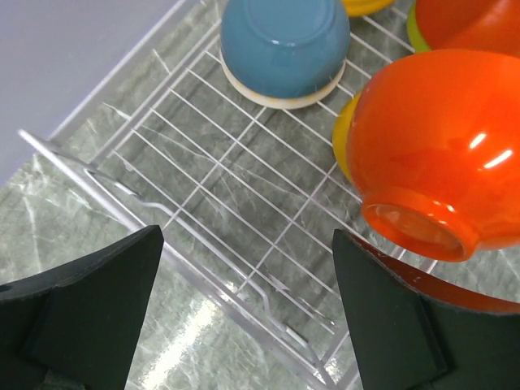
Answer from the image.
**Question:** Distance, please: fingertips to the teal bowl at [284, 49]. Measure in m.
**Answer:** 0.167 m in a straight line.

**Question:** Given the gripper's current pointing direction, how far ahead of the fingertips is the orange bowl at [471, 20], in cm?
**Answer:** The orange bowl at [471, 20]: 20.1 cm.

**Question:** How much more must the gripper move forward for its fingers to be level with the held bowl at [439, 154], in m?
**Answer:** Estimated 0.009 m.

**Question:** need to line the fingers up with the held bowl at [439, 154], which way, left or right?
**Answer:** I'd say right.

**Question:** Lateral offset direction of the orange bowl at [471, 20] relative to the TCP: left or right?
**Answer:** Easy: right.

